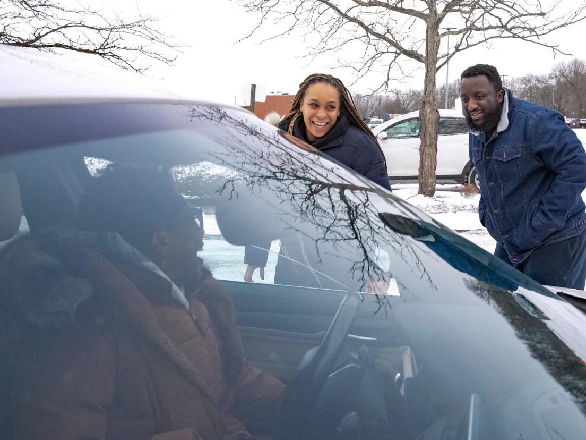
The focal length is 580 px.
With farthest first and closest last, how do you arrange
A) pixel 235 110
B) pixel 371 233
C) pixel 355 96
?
pixel 355 96 > pixel 235 110 > pixel 371 233

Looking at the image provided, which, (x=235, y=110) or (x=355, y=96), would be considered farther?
(x=355, y=96)

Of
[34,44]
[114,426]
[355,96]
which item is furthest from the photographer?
[355,96]

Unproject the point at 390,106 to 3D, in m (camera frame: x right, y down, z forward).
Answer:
(11.50, -13.38, 67.98)

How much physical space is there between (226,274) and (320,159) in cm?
65

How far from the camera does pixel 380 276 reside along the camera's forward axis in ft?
3.71

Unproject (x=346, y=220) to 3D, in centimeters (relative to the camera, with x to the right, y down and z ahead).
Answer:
(12, 0, 125)

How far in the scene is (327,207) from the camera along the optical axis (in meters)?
1.26

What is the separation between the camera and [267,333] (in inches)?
37.8

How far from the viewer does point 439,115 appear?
1072cm

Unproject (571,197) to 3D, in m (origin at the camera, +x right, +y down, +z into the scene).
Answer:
(1.28, -0.10, 2.64)

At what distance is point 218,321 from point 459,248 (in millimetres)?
725

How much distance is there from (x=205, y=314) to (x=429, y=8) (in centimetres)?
1052

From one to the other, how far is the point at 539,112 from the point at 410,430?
7.50 ft

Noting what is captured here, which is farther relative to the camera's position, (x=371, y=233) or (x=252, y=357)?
(x=371, y=233)

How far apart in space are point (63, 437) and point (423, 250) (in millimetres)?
829

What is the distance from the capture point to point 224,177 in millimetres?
1170

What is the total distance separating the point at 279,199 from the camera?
1200 millimetres

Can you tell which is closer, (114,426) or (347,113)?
(114,426)

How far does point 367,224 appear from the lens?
4.18ft

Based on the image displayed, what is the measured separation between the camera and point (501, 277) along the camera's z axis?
1.33 meters

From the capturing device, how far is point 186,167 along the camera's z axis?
1.12 m

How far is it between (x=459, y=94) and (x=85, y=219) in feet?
7.98
